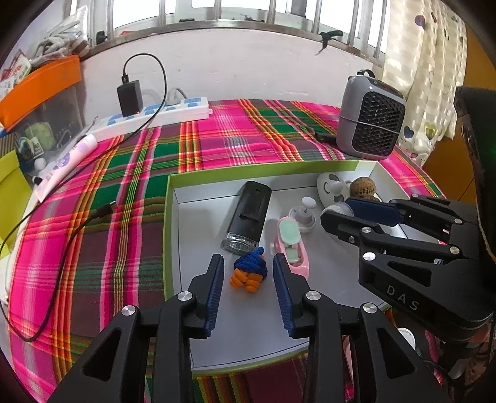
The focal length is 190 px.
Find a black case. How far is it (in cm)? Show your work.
Position in the image: (248, 214)
Opposite edges: (233, 213), (263, 224)
Size in pixels = sqrt((263 - 233)^2 + (224 - 213)^2) = 32 px
Real size ≈ 2.4 cm
Distance = focal length * real size / size in pixels = 190 * 2.4 / 32 = 14.2 cm
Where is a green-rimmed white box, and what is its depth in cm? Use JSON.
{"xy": [169, 217], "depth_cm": 13.1}
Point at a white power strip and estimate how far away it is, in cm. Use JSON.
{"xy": [181, 114], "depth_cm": 29.4}
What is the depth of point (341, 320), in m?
0.063
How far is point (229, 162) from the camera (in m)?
0.222
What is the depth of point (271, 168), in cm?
17.0
